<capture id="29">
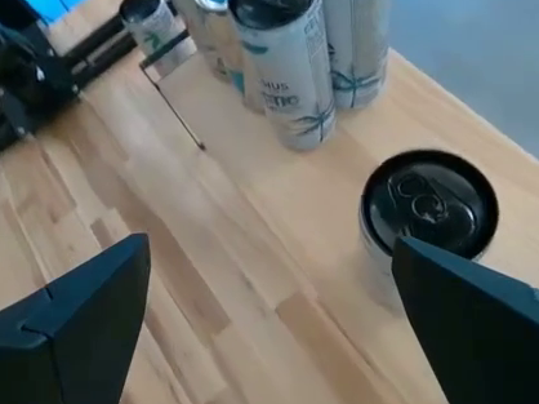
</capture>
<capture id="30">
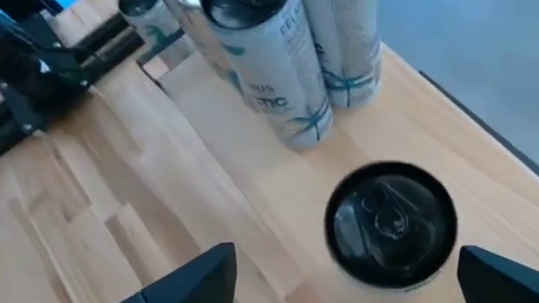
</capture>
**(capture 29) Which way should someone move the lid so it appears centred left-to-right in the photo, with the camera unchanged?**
left

